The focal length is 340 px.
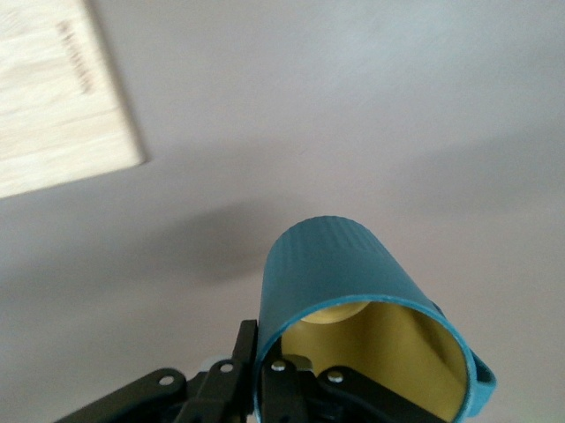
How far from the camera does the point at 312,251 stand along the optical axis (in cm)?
15.5

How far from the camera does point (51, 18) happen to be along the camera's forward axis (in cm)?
34.0

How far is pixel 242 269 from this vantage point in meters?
0.445

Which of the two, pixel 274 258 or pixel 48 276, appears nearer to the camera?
pixel 274 258

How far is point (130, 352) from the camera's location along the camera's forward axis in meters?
0.483

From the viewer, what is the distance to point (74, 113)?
1.210 feet

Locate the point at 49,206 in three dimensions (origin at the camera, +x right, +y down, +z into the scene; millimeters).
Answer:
(-287, -8, 414)

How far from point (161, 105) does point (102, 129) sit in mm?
69

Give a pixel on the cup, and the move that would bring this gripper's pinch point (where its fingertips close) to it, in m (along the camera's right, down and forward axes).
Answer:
(353,300), offset (0.034, -0.030, -0.047)

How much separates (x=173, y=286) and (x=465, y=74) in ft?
1.433

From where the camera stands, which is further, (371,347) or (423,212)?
(423,212)

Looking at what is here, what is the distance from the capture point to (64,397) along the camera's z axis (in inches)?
19.83

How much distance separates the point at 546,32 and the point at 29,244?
651 mm

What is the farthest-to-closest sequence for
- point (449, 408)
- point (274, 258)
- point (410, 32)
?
point (410, 32) > point (274, 258) > point (449, 408)

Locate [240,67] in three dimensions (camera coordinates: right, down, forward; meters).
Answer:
(-0.048, -0.159, 0.371)

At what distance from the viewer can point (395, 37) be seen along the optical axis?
364 mm

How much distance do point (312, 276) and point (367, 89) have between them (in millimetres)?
305

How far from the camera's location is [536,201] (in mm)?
421
